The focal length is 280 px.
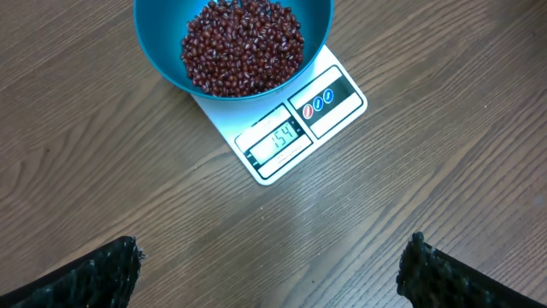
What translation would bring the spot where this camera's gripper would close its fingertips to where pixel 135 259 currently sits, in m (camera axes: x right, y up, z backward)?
(-0.047, -0.002, 0.000)

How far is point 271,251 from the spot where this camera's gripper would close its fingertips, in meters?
0.221

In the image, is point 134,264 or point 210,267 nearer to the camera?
point 134,264

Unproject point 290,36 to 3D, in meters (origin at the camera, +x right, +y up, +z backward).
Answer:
(0.016, 0.118, -0.277)

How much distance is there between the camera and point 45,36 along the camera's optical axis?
0.337m

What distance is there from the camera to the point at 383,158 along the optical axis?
12.47 inches

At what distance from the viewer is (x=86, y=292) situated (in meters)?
0.070

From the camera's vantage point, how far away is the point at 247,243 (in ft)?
1.001

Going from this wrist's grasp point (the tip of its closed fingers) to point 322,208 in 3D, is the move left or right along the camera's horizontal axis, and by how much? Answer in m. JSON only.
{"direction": "right", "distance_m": 0.055}

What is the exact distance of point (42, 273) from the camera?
0.301 m

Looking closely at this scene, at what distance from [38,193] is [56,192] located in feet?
0.067

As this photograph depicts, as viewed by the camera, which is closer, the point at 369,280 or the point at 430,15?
the point at 369,280

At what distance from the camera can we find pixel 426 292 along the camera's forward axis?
0.270 ft

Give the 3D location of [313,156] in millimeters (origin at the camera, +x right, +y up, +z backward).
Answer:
(44, -2, -317)

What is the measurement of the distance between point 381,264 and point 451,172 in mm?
131

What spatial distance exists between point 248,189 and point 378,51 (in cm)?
22.5

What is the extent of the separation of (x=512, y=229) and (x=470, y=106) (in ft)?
0.476

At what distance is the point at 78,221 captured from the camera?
308mm

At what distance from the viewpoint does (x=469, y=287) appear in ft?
0.213

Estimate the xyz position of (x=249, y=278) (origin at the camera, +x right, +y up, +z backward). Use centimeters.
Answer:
(-2.8, -13.4, -30.1)

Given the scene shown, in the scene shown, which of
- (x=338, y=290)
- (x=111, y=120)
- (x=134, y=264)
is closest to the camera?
(x=134, y=264)

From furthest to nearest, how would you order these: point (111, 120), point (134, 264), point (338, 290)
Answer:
point (111, 120)
point (338, 290)
point (134, 264)

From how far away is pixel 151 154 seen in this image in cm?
31.8

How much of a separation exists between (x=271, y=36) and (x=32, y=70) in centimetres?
29.6

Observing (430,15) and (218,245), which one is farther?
(430,15)

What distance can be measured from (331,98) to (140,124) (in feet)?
0.724

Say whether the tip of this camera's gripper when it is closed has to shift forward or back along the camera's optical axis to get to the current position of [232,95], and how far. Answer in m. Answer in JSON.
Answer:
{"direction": "forward", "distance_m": 0.170}
